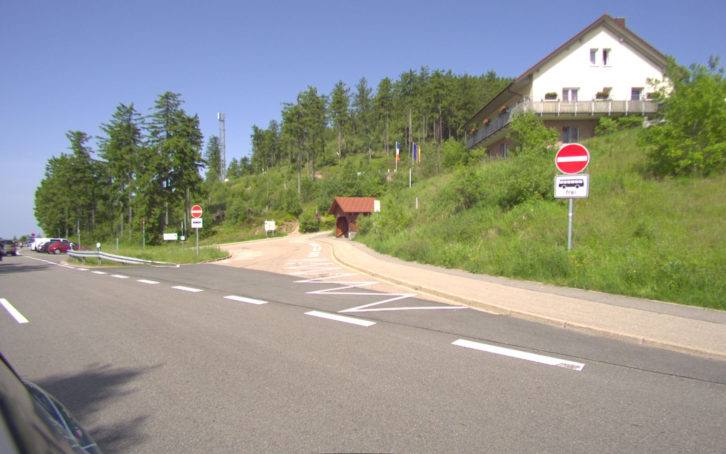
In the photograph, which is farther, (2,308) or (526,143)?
(526,143)

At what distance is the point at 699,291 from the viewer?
6.50 m

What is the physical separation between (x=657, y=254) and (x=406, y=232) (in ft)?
40.6

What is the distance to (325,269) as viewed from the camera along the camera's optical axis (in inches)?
579

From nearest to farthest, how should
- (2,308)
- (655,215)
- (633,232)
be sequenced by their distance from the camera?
(2,308) < (633,232) < (655,215)

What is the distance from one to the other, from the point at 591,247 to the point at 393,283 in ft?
16.4

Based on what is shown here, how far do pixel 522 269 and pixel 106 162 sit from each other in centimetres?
7615

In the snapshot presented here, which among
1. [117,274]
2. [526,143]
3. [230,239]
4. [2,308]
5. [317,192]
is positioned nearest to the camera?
[2,308]

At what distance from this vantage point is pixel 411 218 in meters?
23.4

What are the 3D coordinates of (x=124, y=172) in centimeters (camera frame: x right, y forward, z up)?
(-3598, 5837, 800)

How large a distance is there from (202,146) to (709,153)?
65273mm

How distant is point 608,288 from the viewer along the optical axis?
24.6ft

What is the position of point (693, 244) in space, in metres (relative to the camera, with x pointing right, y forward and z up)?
(8.26, 9.27, -0.44)

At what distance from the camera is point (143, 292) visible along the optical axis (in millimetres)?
9990

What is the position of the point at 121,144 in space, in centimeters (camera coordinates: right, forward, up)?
(-3734, 5965, 1249)

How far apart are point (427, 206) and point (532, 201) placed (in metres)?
9.99

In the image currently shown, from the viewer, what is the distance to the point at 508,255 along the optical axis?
10.7 metres

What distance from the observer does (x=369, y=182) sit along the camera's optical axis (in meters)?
64.3

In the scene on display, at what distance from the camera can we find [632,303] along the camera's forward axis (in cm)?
638

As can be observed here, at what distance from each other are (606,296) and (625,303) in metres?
0.55

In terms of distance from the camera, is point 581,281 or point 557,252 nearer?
point 581,281

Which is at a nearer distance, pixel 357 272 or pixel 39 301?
pixel 39 301

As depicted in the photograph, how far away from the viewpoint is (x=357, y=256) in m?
18.7
